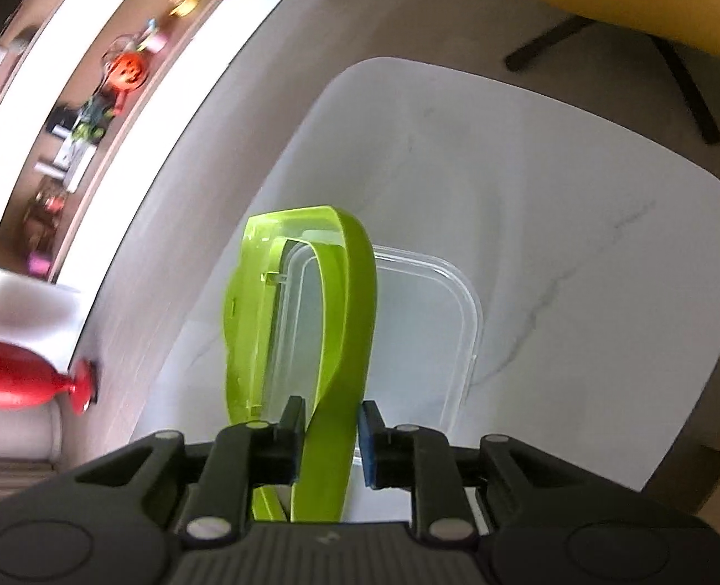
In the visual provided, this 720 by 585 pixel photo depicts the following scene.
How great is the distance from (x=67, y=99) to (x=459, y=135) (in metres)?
1.88

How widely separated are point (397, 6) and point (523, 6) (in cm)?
44.7

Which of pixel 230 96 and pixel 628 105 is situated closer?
pixel 628 105

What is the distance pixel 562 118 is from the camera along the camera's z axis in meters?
0.32

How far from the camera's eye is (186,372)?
50.1cm

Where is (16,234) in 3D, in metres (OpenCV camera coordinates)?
(-1.632, -0.310, 1.427)

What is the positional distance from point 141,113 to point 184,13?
21.39 inches

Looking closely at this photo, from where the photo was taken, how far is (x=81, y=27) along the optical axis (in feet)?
3.33

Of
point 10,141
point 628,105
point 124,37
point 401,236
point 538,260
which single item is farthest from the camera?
point 124,37

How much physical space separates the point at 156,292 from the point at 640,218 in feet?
4.79

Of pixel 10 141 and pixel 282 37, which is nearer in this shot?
pixel 10 141

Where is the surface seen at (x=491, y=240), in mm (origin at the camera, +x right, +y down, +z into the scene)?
(113, -45, 334)

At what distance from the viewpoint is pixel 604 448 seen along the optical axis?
0.24 metres

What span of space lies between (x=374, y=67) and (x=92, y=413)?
174.1 cm

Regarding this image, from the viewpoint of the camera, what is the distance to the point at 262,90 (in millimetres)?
1364

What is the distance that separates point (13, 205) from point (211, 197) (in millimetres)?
1109

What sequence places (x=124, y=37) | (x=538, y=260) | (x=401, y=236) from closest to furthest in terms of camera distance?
(x=538, y=260)
(x=401, y=236)
(x=124, y=37)

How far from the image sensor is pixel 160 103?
1.43 metres

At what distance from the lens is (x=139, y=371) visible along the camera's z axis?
130.5cm

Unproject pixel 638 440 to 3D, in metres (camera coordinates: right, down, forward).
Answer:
(0.205, 0.103, 0.230)

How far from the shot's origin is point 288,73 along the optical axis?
1.31 meters

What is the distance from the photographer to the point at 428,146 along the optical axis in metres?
0.39
